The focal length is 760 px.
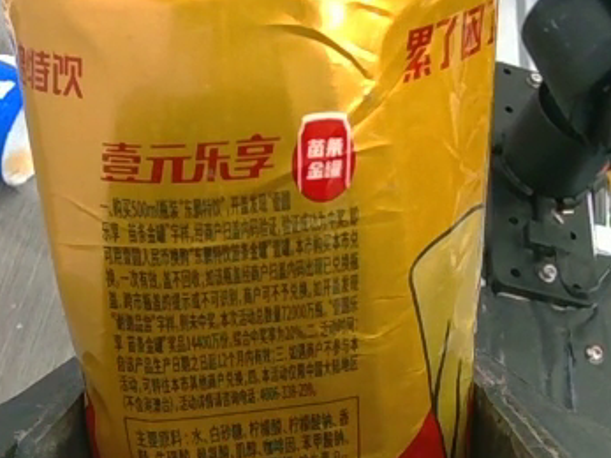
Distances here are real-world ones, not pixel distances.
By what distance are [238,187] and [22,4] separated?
30 mm

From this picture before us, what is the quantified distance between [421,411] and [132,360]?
38 mm

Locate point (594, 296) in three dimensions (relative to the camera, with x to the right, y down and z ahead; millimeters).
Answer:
(175, 42, 461)

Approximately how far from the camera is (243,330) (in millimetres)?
89

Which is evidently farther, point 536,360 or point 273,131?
point 536,360

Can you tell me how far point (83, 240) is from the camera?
0.288ft

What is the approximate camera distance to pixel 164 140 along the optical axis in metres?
0.081

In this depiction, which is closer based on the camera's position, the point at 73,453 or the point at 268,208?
the point at 268,208

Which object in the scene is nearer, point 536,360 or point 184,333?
point 184,333

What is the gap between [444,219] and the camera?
93 mm

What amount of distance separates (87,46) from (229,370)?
0.131ft

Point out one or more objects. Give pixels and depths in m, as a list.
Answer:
- gold-labelled bottle [256,189]: 0.083 m

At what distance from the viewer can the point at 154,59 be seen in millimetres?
78

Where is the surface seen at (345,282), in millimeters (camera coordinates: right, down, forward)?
(5, 6, 89)

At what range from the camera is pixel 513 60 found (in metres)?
0.593

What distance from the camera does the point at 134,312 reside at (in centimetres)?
8.8

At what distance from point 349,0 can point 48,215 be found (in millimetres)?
44

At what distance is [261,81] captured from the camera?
0.259ft
